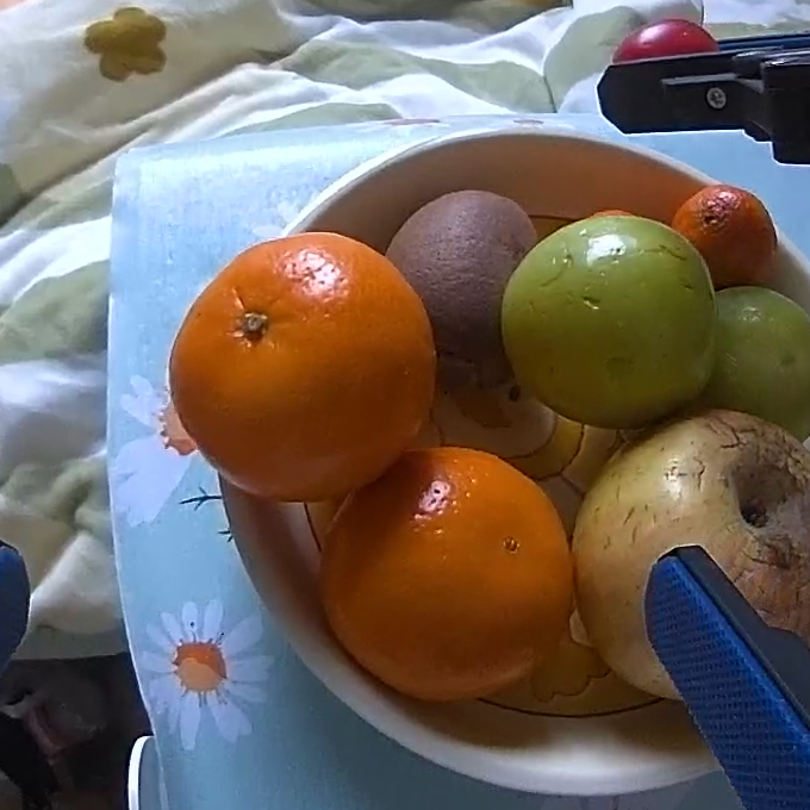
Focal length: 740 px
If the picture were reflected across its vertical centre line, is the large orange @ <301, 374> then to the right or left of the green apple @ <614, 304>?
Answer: Right.
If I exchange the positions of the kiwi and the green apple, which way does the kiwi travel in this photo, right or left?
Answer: Right.
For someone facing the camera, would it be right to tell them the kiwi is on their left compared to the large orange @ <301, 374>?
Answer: Yes.
